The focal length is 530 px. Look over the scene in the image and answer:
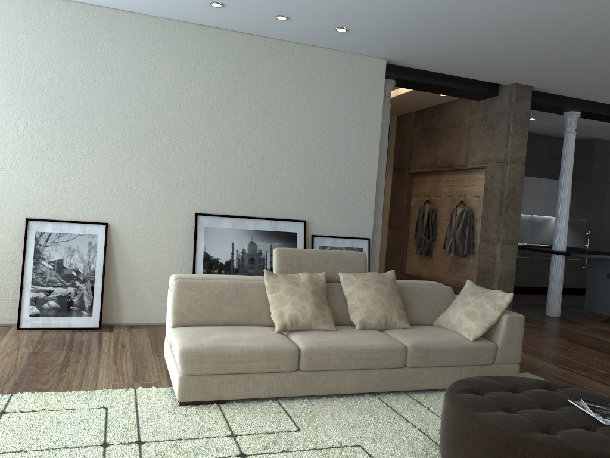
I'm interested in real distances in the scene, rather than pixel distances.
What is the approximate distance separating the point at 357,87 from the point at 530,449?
437 centimetres

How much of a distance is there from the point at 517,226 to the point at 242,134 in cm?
367

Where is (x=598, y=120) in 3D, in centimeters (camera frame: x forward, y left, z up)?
(786, -438, 161)

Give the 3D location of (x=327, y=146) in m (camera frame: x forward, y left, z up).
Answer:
(5.75, -0.25, 0.90)

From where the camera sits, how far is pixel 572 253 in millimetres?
6986

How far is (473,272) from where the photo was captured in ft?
23.6

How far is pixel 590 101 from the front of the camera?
730cm

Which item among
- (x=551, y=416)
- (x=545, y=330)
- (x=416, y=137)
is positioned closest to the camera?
(x=551, y=416)

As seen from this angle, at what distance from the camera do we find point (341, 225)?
586cm

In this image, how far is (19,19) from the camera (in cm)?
470

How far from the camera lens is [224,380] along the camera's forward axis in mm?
3261

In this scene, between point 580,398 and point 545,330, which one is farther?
point 545,330

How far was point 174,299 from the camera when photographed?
12.2 feet

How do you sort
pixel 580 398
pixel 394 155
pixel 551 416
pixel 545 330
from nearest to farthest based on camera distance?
pixel 551 416 → pixel 580 398 → pixel 545 330 → pixel 394 155

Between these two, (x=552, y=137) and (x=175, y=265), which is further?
(x=552, y=137)

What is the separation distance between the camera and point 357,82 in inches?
229

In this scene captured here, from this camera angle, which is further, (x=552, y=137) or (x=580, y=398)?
(x=552, y=137)

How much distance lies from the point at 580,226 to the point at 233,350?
354 inches

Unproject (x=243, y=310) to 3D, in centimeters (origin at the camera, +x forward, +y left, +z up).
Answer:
(383, 44, -59)

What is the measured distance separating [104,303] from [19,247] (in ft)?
2.98

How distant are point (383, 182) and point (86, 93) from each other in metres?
3.44

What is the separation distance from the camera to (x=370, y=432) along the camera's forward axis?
3.03m

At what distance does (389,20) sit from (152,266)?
3.22 metres
